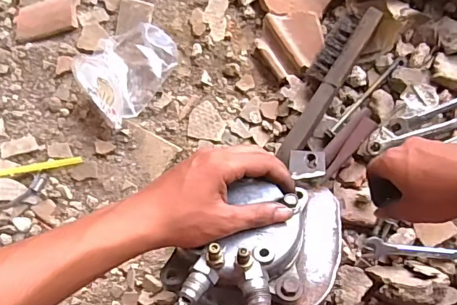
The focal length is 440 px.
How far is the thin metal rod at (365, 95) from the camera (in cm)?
55.8
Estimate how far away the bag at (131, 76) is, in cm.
57.1
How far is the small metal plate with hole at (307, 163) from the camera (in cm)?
47.2
